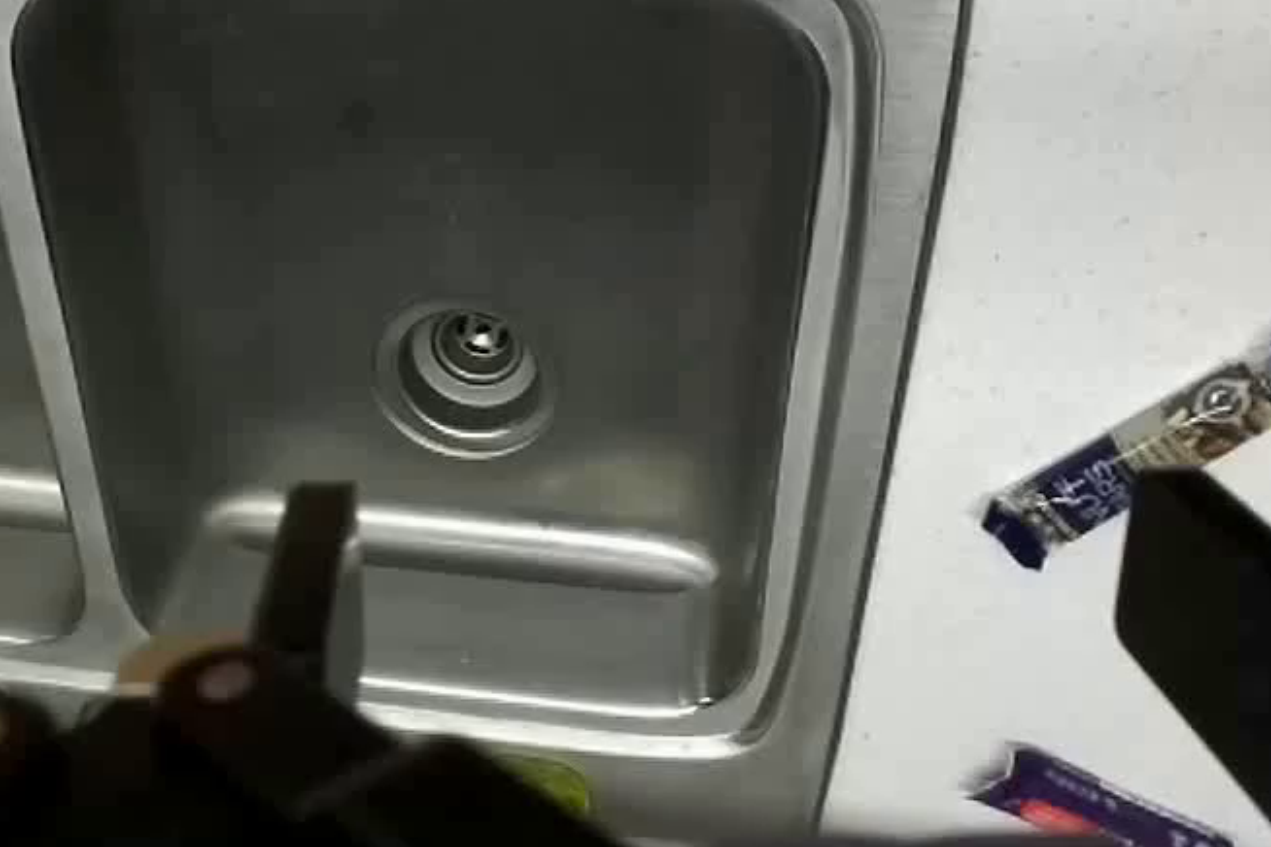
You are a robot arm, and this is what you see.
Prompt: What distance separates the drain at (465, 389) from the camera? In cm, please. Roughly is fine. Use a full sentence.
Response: In this image, the depth of the drain at (465, 389) is roughly 87 cm.

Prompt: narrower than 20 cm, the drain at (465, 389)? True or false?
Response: true

